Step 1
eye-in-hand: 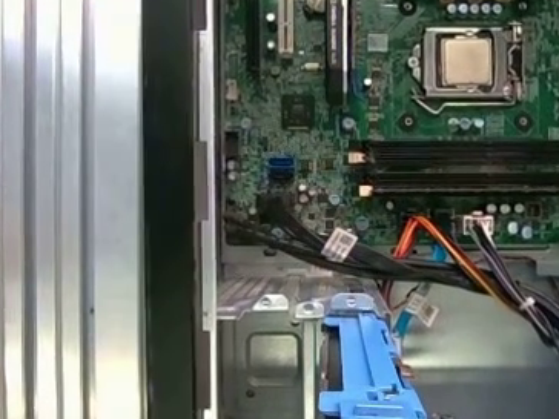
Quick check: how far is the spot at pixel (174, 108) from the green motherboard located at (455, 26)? 22.3 centimetres
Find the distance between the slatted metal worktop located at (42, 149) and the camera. 42.7 centimetres
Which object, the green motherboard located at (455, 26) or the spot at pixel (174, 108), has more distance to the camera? The green motherboard located at (455, 26)
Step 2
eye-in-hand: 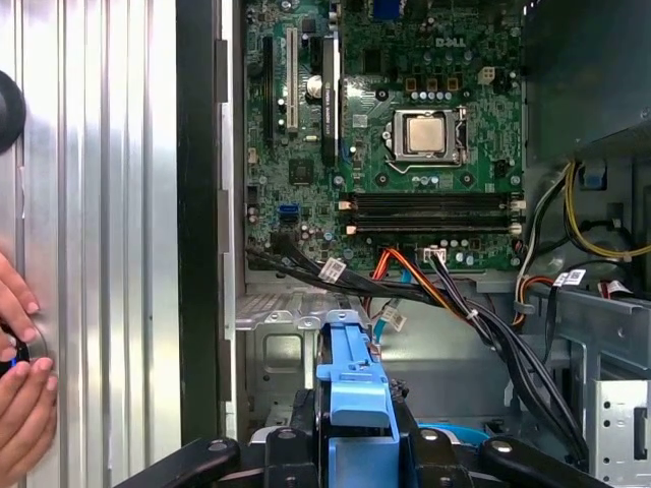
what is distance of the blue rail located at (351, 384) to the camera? 12.7 centimetres
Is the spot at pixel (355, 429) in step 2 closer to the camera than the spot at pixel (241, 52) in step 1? Yes
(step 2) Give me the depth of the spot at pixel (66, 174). 37.1 centimetres
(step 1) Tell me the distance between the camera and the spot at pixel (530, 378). 40.1 centimetres
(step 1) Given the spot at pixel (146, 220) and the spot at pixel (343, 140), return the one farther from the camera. The spot at pixel (343, 140)
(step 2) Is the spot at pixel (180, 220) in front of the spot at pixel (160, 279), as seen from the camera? Yes
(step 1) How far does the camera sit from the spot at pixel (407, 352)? 40.7 centimetres
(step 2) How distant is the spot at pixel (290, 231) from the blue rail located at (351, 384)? 23.5 centimetres
